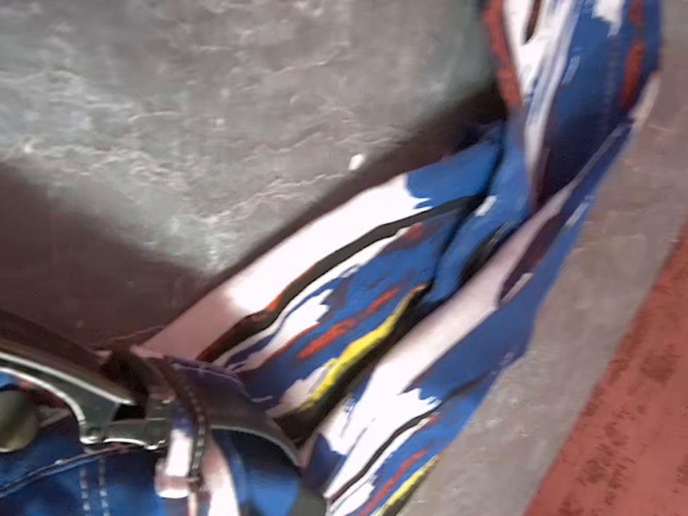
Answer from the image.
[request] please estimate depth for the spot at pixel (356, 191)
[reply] 0.225 m.
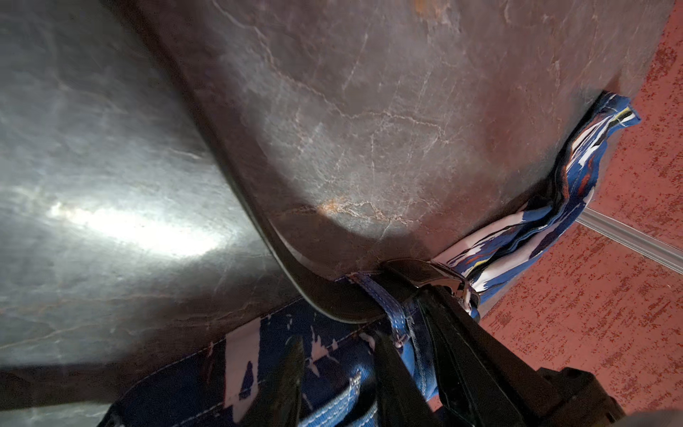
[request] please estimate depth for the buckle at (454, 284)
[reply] 0.208 m.
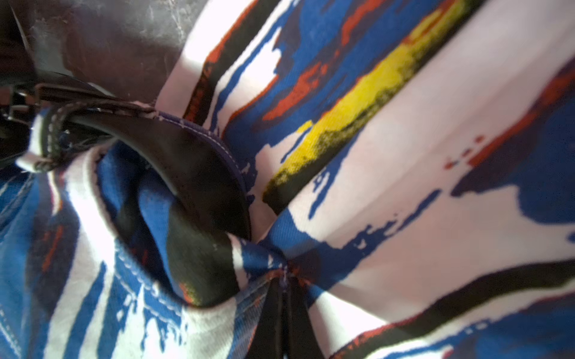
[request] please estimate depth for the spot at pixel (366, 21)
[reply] 0.071 m.
